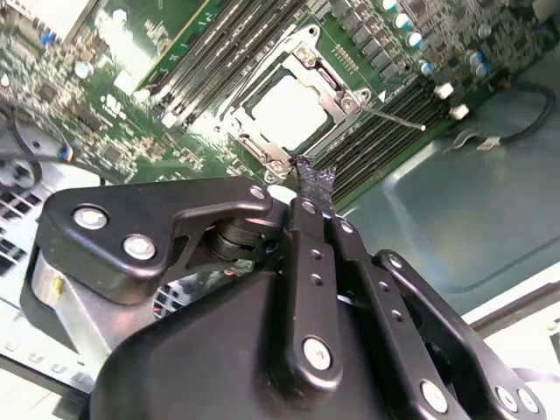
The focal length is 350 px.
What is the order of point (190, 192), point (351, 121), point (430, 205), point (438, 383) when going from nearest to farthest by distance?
point (438, 383) → point (190, 192) → point (430, 205) → point (351, 121)

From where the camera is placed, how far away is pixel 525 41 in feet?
0.744

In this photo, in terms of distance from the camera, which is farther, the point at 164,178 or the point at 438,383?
the point at 164,178

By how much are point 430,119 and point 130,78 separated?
0.704 ft

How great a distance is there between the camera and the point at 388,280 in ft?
0.320

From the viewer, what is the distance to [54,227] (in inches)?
2.60

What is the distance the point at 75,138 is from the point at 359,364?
0.883 ft

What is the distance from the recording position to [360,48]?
0.228m

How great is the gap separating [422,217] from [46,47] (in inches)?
10.72

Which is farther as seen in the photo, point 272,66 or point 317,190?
point 272,66

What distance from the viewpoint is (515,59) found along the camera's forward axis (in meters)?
0.233

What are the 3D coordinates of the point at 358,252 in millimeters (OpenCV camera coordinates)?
(26, 14, 112)

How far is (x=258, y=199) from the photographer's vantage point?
111mm

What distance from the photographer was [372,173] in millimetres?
275

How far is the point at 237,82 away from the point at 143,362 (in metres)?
0.216

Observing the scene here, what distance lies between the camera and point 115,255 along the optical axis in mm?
67

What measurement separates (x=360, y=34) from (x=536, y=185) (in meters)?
0.135

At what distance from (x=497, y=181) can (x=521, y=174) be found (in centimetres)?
1.2

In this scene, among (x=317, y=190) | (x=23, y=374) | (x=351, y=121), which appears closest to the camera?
(x=317, y=190)

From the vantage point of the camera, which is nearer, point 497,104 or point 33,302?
point 33,302

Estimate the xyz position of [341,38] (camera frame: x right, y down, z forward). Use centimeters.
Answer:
(4.1, -11.1, 22.6)

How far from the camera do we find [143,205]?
8.3 cm

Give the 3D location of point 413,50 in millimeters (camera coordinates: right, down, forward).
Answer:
(90, -105, 230)
